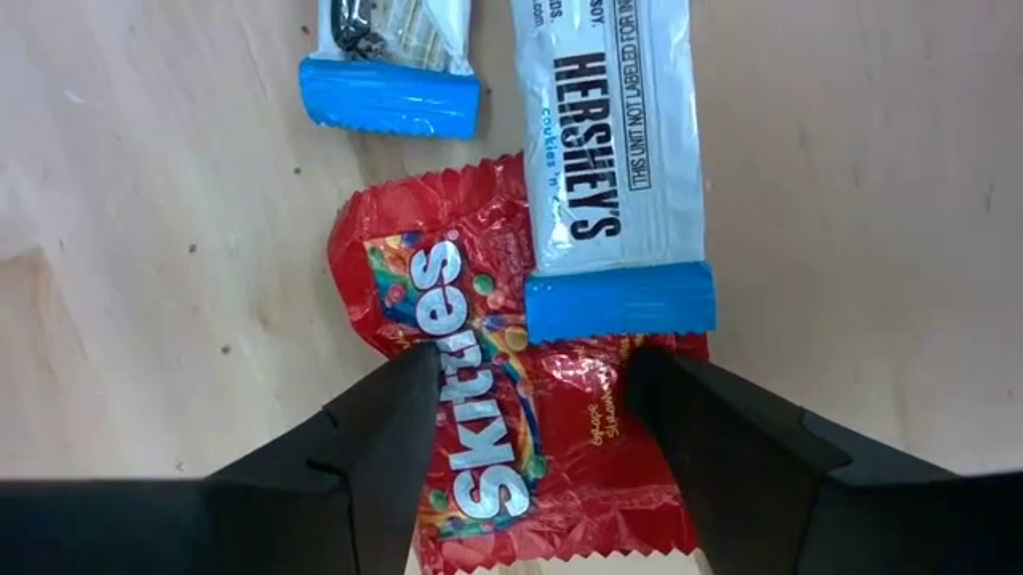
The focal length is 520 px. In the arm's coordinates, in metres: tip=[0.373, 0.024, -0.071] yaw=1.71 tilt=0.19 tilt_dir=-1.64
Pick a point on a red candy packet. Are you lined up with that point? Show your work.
Red candy packet: pixel (549, 487)
Where the gripper would land: (559, 371)
Gap right in the image ≈ 0.000 m
Gap up in the image ≈ -0.023 m
Image right, in the arm's axes = (cos(yaw), sin(yaw)) = (cos(1.71), sin(1.71)) = (-0.139, 0.990)
Image up, in the arm's axes = (-sin(yaw), cos(yaw)) = (-0.990, -0.139)
Move = gap right * image right + gap up * image up = 0.000 * (-0.139, 0.990) + (-0.023) * (-0.990, -0.139) = (0.023, 0.003) m
New position = tip + move = (0.373, 0.024) + (0.023, 0.003) = (0.396, 0.027) m
Distance to move = sqrt(0.023^2 + 0.003^2) = 0.023 m
Lined up (within 0.02 m)? 0.023 >= 0.02, so no
